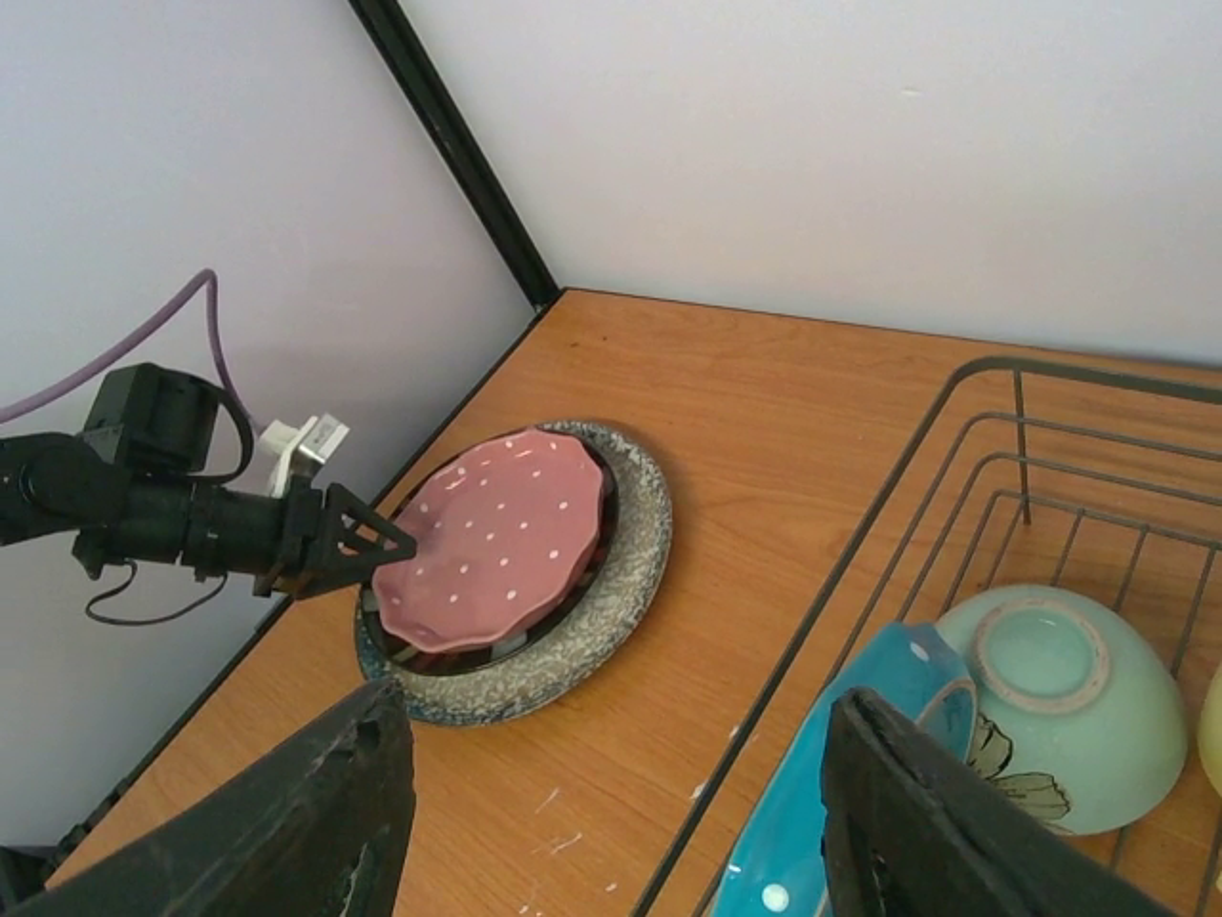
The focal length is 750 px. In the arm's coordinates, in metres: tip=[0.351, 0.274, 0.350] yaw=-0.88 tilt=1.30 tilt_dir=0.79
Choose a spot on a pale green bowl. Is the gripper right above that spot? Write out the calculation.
Pale green bowl: pixel (1079, 736)
Where the gripper would land: below the picture
Offset right in the picture: about 0.103 m
Offset up in the picture: about 0.095 m
Picture right, in the arm's axes = (cos(yaw), sin(yaw)) = (cos(-0.88), sin(-0.88)) = (0.637, -0.771)
Picture up, in the arm's axes = (-sin(yaw), cos(yaw)) = (0.771, 0.637)
Move = offset right * picture right + offset up * picture up = 0.103 * (0.637, -0.771) + 0.095 * (0.771, 0.637) = (0.139, -0.019) m
Target = tip + move = (0.351, 0.274) + (0.139, -0.019) = (0.490, 0.255) m
Distance to move = sqrt(0.139^2 + (-0.019)^2) = 0.140 m
Lined up (within 0.02 m)? 0.140 >= 0.02, so no
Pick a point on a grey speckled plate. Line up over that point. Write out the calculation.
Grey speckled plate: pixel (527, 679)
Where the gripper would land: below the picture
Offset right in the picture: about -0.189 m
Offset up in the picture: about 0.205 m
Picture right, in the arm's axes = (cos(yaw), sin(yaw)) = (cos(-0.88), sin(-0.88)) = (0.637, -0.771)
Picture up, in the arm's axes = (-sin(yaw), cos(yaw)) = (0.771, 0.637)
Move = offset right * picture right + offset up * picture up = -0.189 * (0.637, -0.771) + 0.205 * (0.771, 0.637) = (0.038, 0.276) m
Target = tip + move = (0.351, 0.274) + (0.038, 0.276) = (0.389, 0.550) m
Distance to move = sqrt(0.038^2 + 0.276^2) = 0.279 m
Already lined up (within 0.02 m)? 0.279 >= 0.02, so no
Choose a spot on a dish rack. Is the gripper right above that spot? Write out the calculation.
Dish rack: pixel (1100, 505)
Where the gripper would land: below the picture
Offset right in the picture: about 0.180 m
Offset up in the picture: about 0.249 m
Picture right, in the arm's axes = (cos(yaw), sin(yaw)) = (cos(-0.88), sin(-0.88)) = (0.637, -0.771)
Picture up, in the arm's axes = (-sin(yaw), cos(yaw)) = (0.771, 0.637)
Move = offset right * picture right + offset up * picture up = 0.180 * (0.637, -0.771) + 0.249 * (0.771, 0.637) = (0.307, 0.020) m
Target = tip + move = (0.351, 0.274) + (0.307, 0.020) = (0.658, 0.294) m
Distance to move = sqrt(0.307^2 + 0.020^2) = 0.308 m
Lined up (within 0.02 m)? 0.308 >= 0.02, so no
